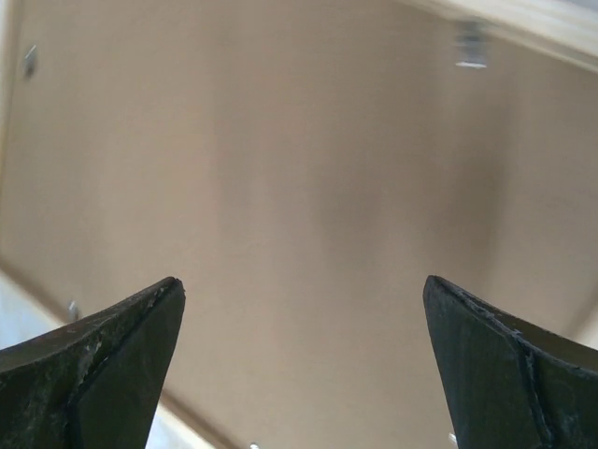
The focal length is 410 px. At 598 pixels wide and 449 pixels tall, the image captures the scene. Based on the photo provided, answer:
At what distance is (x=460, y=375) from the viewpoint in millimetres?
112

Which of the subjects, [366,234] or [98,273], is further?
[98,273]

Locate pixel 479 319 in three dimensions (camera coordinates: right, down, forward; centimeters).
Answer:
(4.6, 2.4, 10.0)

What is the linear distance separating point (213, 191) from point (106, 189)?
10.2cm

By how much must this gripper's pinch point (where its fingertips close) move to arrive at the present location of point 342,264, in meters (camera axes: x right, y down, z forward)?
(0.024, 0.002, 0.092)

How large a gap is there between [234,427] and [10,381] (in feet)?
0.896

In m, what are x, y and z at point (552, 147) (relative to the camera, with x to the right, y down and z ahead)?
(0.118, -0.036, 0.183)

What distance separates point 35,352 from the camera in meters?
0.080

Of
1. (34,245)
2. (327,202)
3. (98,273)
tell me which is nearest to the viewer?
(327,202)

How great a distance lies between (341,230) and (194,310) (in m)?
0.133

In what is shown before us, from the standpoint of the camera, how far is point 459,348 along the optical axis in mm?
113

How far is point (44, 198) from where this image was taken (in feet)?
1.149

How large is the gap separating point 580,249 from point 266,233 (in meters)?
0.172

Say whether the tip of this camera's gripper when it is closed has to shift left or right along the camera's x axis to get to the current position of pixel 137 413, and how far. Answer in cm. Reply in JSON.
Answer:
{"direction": "left", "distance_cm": 4.6}

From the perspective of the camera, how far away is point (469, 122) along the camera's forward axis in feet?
0.644

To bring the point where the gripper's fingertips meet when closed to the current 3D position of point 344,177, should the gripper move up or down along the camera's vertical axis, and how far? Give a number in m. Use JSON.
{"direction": "up", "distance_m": 0.048}

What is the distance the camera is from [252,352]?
0.284m

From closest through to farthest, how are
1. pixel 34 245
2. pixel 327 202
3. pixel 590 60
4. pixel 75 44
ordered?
pixel 590 60, pixel 327 202, pixel 75 44, pixel 34 245

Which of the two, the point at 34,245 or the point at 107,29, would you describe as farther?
the point at 34,245

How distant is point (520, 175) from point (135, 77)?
0.250 meters

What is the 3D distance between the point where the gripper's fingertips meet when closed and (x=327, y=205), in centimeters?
9.6

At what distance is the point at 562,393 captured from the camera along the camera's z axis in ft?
0.218

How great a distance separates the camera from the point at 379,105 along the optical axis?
0.701ft

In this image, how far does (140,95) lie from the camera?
0.929ft

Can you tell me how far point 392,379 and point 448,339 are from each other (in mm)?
134

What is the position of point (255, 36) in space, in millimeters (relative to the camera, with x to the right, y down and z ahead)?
(-25, -110, 237)
